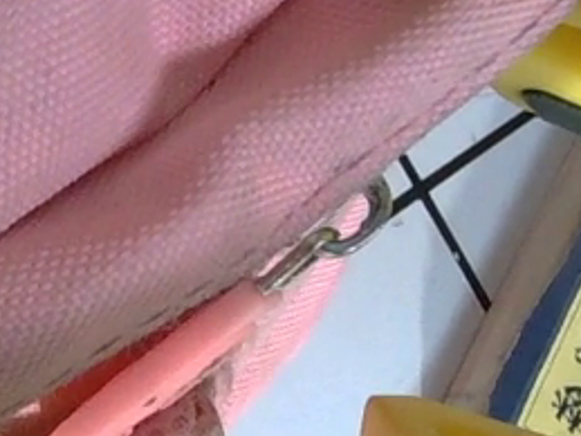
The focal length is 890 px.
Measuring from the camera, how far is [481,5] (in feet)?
0.26

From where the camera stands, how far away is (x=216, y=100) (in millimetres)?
78

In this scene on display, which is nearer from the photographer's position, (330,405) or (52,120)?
(52,120)

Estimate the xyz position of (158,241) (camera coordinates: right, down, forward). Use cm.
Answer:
(-1.1, 0.2, 7.2)

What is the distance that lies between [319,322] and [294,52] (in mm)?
173

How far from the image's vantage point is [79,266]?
0.07 m

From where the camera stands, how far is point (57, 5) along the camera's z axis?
0.07m

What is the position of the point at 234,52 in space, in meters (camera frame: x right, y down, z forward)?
(-0.005, -0.015, 0.082)

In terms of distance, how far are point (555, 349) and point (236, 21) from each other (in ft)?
0.70

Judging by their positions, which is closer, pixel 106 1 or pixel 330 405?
pixel 106 1

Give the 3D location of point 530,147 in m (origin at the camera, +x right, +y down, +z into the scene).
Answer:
(0.076, -0.024, 0.302)

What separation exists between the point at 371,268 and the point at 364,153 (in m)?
0.18

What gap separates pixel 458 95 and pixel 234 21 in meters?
0.02

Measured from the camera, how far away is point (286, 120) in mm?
77

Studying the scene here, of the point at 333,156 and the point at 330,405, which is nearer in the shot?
the point at 333,156

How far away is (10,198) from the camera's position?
6.8 cm

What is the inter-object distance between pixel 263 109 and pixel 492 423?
0.04 metres

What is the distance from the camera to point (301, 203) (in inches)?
3.10

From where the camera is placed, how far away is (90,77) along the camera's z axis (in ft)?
0.23

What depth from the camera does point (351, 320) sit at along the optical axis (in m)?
0.25
